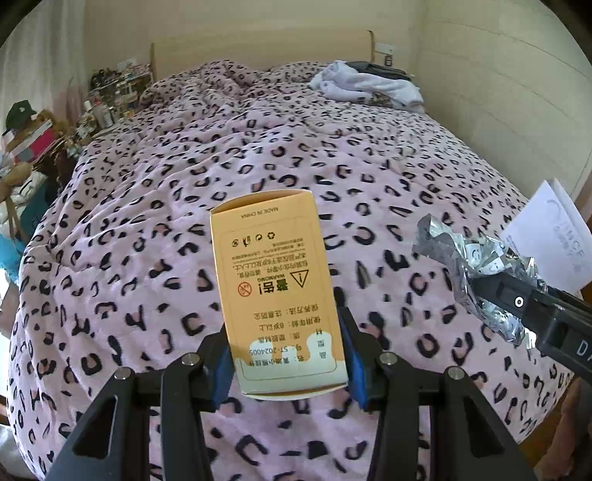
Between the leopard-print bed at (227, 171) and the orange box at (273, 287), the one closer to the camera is the orange box.
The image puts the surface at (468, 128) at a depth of 116 cm.
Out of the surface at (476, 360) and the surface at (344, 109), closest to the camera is the surface at (476, 360).
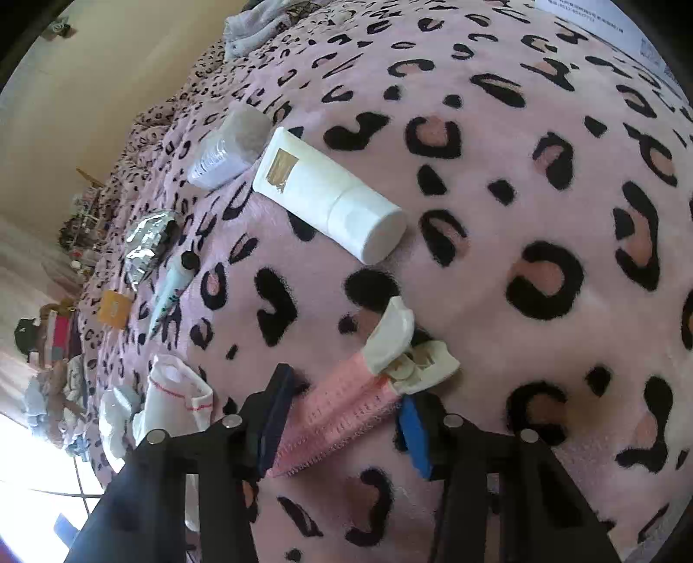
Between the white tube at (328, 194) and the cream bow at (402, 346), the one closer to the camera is the cream bow.
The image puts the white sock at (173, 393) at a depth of 13 cm.
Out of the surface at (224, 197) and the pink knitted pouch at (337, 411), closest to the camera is the pink knitted pouch at (337, 411).
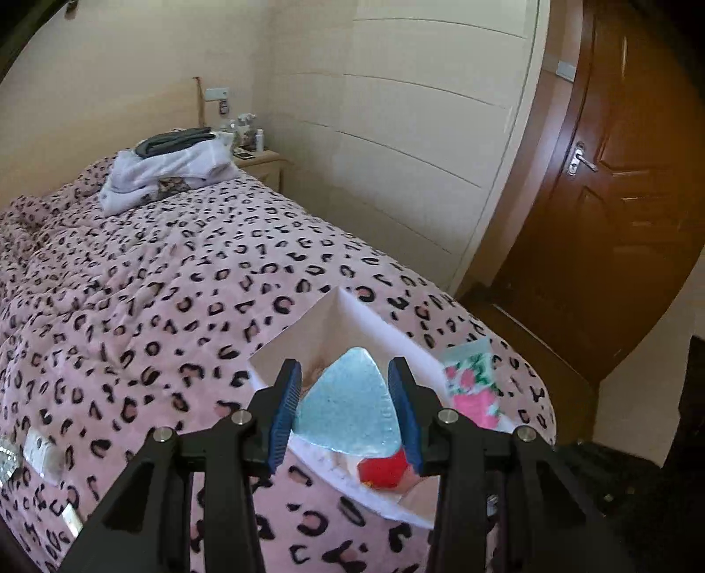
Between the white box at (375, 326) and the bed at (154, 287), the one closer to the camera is the white box.
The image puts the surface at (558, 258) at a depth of 105 cm.
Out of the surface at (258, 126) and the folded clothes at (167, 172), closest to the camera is the folded clothes at (167, 172).
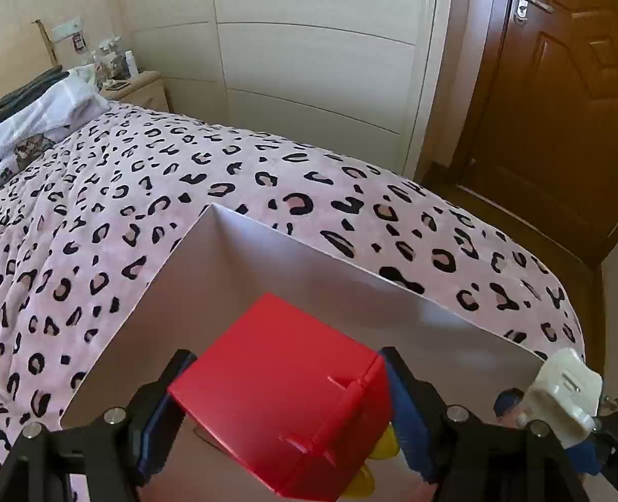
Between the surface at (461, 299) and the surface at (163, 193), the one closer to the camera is the surface at (461, 299).
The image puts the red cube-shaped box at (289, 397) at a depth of 8 cm.
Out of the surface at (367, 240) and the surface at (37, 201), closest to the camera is the surface at (367, 240).
